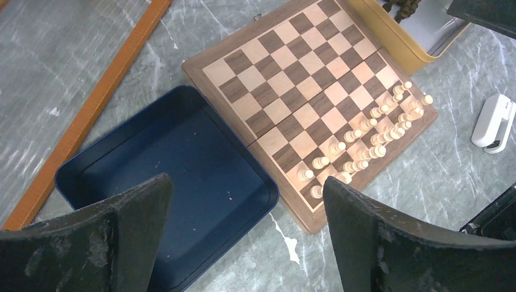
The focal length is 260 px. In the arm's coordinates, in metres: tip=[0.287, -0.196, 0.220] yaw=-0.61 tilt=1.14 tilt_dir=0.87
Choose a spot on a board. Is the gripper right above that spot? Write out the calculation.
Board: at (294, 78)
Where the gripper would land: (222, 197)
Offset right in the image ≈ 0.094 m
Offset up in the image ≈ 0.171 m
Image right, in the arm's axes = (cos(yaw), sin(yaw)) = (cos(-0.61), sin(-0.61)) = (0.820, -0.573)
Image up, in the arm's axes = (-sin(yaw), cos(yaw)) = (0.573, 0.820)
Move = offset right · image right + offset up · image up = 0.094 · (0.820, -0.573) + 0.171 · (0.573, 0.820) = (0.175, 0.086) m
Goal = tip + move = (0.287, -0.196) + (0.175, 0.086) = (0.462, -0.110) m
Length of the move = √(0.175² + 0.086²) = 0.195 m
Lined up (within 0.02 m)? 0.195 ≥ 0.02, so no
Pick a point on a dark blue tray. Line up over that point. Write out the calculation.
Dark blue tray: at (176, 140)
Where the gripper would land: (222, 197)
Offset right in the image ≈ -0.065 m
Offset up in the image ≈ 0.075 m
Image right, in the arm's axes = (cos(yaw), sin(yaw)) = (cos(-0.61), sin(-0.61)) = (0.820, -0.573)
Image up, in the arm's axes = (-sin(yaw), cos(yaw)) = (0.573, 0.820)
Move = offset right · image right + offset up · image up = -0.065 · (0.820, -0.573) + 0.075 · (0.573, 0.820) = (-0.010, 0.099) m
Goal = tip + move = (0.287, -0.196) + (-0.010, 0.099) = (0.277, -0.097) m
Length of the move = √((-0.010)² + 0.099²) = 0.100 m
Lined up to begin with (within 0.02 m)? 0.100 ≥ 0.02, so no
